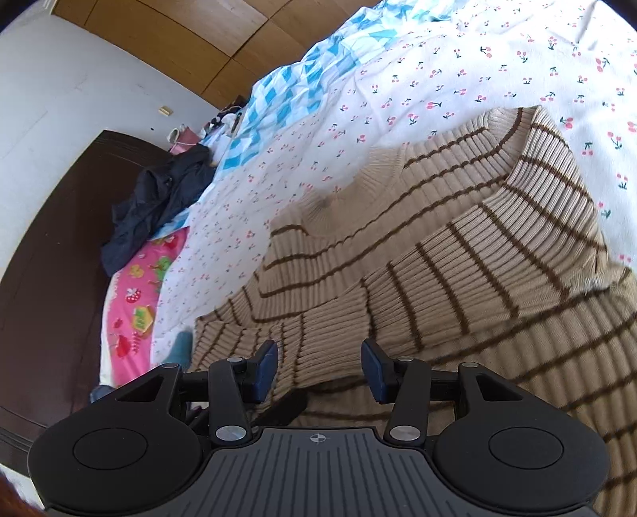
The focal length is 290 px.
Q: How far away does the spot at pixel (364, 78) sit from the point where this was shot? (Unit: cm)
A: approximately 36.1 centimetres
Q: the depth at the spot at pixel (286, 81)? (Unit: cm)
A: approximately 81.4 centimetres
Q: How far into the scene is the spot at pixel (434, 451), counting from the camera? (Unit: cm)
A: approximately 5.0 centimetres
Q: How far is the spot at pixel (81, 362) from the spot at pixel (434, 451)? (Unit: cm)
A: approximately 104.4 centimetres
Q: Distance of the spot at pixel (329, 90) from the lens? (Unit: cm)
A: approximately 49.2 centimetres
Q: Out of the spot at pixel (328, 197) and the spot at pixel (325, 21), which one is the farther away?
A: the spot at pixel (325, 21)
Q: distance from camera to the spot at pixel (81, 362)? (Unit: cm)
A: approximately 69.1 centimetres
